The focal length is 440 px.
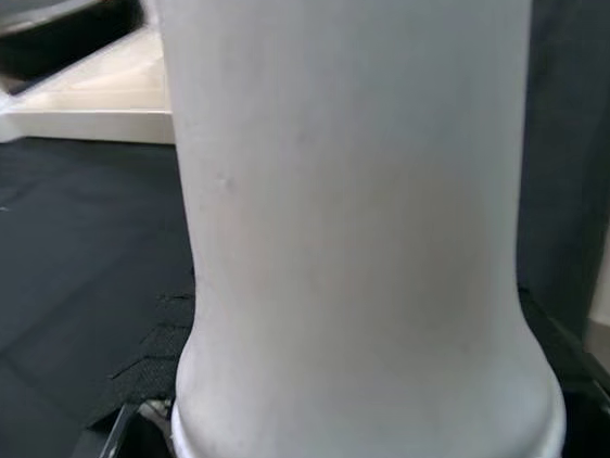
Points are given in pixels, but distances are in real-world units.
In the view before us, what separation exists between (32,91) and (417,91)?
633mm

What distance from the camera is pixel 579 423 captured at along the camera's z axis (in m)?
0.064

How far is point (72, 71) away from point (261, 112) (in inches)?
25.71

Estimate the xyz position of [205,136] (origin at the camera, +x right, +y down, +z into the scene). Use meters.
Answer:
(-0.013, -0.012, 0.058)

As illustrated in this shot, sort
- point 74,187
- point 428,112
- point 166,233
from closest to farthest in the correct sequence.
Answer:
point 428,112 < point 166,233 < point 74,187

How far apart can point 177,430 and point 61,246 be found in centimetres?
30.4

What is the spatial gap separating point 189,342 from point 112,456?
18 mm

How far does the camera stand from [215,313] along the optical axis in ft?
0.202

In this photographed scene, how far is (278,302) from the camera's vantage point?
2.27 inches

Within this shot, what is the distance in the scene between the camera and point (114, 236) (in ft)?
1.045

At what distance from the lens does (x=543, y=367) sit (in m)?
0.065

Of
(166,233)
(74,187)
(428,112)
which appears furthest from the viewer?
(74,187)

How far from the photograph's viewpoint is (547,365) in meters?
0.067

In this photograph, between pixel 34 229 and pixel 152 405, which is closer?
pixel 152 405

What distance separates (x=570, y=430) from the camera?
65 mm

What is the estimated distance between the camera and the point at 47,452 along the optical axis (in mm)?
202

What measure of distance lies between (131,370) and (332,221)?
0.134 ft

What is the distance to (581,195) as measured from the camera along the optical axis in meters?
0.264

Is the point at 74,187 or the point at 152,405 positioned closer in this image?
the point at 152,405

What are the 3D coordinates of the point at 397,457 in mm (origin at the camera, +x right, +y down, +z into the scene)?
(12, 29, 56)

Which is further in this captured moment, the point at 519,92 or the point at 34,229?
the point at 34,229

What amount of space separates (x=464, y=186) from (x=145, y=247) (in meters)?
0.277

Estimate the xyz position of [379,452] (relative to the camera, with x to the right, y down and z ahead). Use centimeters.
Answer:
(1.0, 2.9, 5.6)
